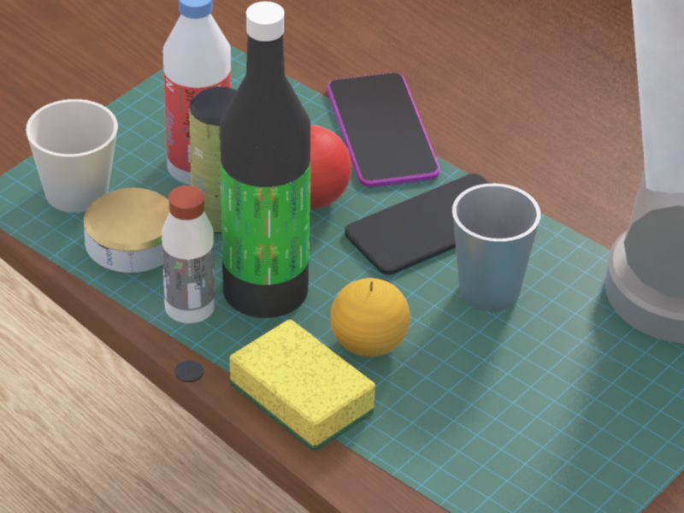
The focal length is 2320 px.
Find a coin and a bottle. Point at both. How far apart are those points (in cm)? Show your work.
Coin: at (189, 371), depth ≈ 197.9 cm
Bottle: at (265, 179), depth ≈ 192.6 cm
Offset in the image plane ≈ 17.5 cm
Depth offset = 197.9 - 192.6 = 5.3 cm
Straight-line distance = √(offset in the image plane² + depth offset²) = √(17.5² + 5.3²) = 18.3 cm
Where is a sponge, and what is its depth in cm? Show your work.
Pixel: (302, 385)
Edges: (251, 342), (353, 425)
Size in pixels = √((353 - 251)² + (425 - 342)²) = 132 px
Physical size ≈ 11.3 cm
Depth = focal length · physical size / size in pixels = 2320 · 11.3 / 132 = 198.6 cm
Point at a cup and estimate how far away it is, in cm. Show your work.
Pixel: (493, 244)
Edges: (471, 306), (503, 185)
Size in pixels = √((503 - 471)² + (306 - 185)²) = 125 px
Physical size ≈ 11.1 cm
Depth = focal length · physical size / size in pixels = 2320 · 11.1 / 125 = 206.0 cm
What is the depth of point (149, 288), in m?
2.057
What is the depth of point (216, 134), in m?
2.031
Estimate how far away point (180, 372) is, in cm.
197.8
